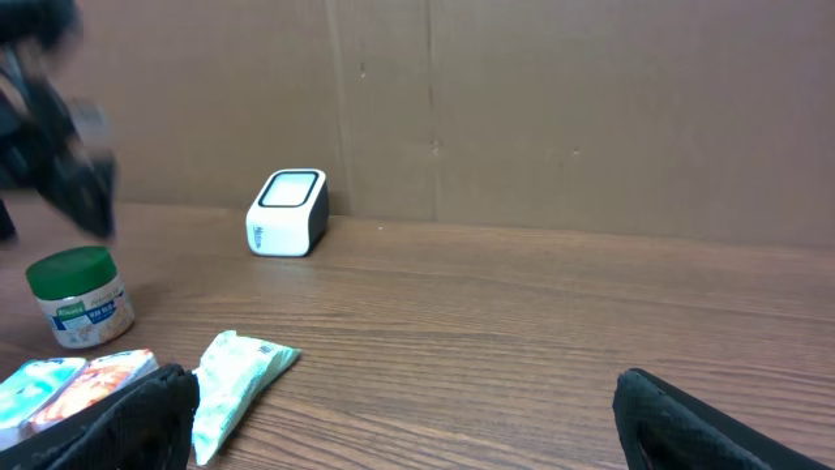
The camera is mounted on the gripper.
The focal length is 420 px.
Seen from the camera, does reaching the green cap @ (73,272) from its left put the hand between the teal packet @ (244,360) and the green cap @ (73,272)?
no
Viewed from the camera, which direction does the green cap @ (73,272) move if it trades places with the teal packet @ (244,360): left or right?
right
